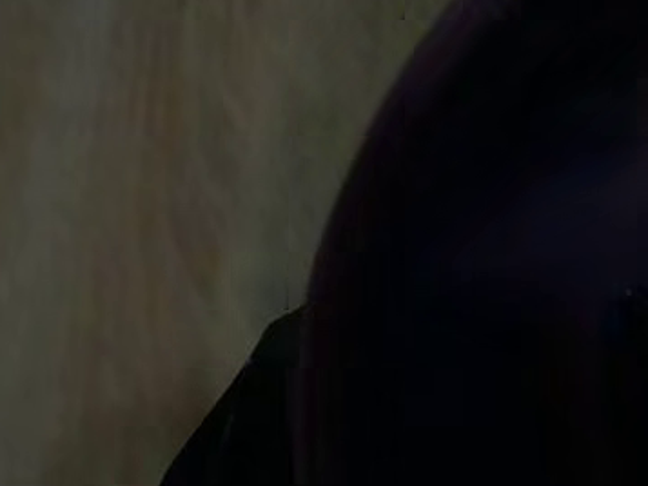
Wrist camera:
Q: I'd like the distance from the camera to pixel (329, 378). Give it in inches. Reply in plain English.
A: Along the camera's viewing axis, pixel (329, 378) is 2.9 inches out.
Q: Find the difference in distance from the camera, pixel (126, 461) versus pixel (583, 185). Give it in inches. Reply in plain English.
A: The distance from the camera to pixel (126, 461) exceeds that to pixel (583, 185) by 2.6 inches.
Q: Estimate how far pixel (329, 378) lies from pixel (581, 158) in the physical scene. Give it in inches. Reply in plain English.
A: The estimated distance from pixel (329, 378) to pixel (581, 158) is 2.1 inches.
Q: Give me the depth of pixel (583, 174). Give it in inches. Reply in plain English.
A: The camera is separated from pixel (583, 174) by 4.1 inches.
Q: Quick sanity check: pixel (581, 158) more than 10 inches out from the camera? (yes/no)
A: no
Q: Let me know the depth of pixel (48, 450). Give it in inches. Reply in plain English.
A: Along the camera's viewing axis, pixel (48, 450) is 7.1 inches out.
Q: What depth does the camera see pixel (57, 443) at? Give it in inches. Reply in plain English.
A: From where the picture was taken, pixel (57, 443) is about 7.0 inches away.
